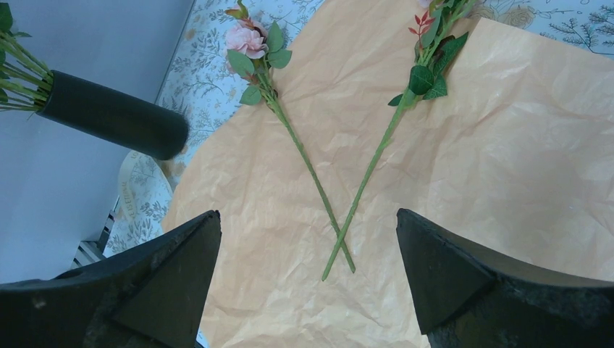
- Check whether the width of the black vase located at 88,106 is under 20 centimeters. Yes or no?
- yes
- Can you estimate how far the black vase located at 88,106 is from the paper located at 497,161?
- roughly 54.6 centimeters
